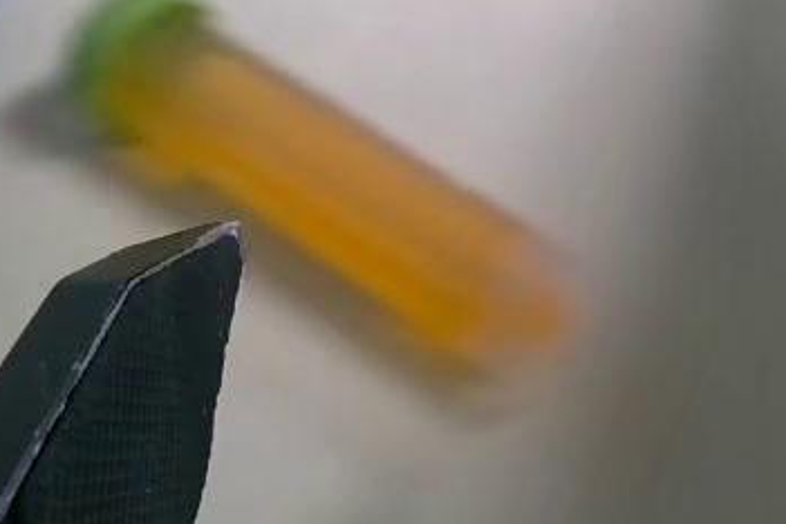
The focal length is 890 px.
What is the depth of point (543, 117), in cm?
21.7
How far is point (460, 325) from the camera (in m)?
0.160
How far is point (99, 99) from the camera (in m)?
0.180
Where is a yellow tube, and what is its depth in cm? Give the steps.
Location: (202, 110)
Edges: (287, 238), (364, 126)
Apparent size = sqrt((364 - 287)^2 + (238 - 126)^2) = 136 px
Physical size ≈ 2.8 cm
Distance = focal length * physical size / apparent size = 890 * 2.8 / 136 = 18.3 cm
